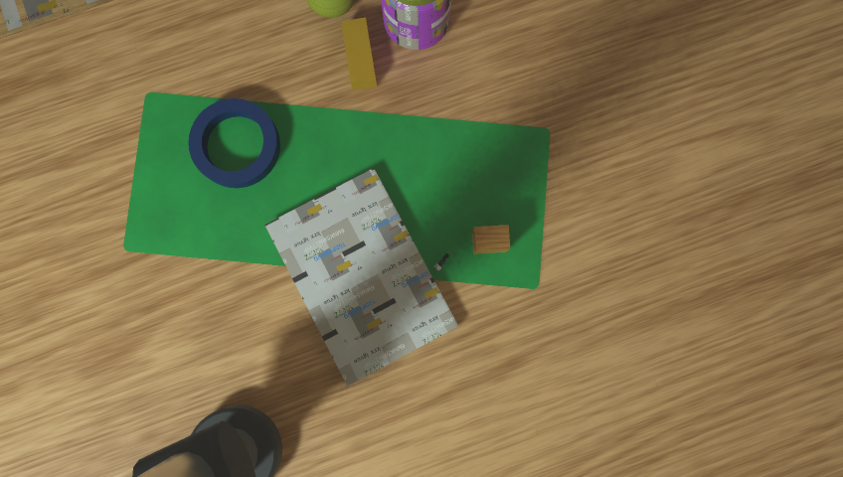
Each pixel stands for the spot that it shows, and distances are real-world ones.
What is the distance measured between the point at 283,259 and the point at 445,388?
25.1 centimetres

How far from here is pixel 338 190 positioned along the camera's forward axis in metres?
0.869

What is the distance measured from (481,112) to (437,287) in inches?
9.08

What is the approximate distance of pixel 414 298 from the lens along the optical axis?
2.799 feet

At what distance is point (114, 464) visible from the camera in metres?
0.846

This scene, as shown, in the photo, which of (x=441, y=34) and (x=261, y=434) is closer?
(x=261, y=434)

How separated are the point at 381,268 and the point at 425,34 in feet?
0.951

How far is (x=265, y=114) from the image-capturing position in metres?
0.872

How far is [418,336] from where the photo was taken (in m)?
0.848

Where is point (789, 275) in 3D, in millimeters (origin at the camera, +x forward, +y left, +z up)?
(874, -455, -46)

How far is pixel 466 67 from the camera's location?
2.972ft

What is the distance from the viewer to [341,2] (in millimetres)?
868

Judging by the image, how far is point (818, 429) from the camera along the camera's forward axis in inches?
33.52

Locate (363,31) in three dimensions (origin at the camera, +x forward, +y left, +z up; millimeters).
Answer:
(883, 73, 259)

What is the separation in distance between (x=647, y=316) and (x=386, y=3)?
488 mm

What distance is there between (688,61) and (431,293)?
0.445 m

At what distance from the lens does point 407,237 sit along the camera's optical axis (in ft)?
2.828

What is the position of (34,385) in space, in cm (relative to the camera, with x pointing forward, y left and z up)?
(85.7, 46.9, -17.8)

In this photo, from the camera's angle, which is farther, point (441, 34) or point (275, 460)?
point (441, 34)

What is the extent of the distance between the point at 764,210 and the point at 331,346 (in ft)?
1.847
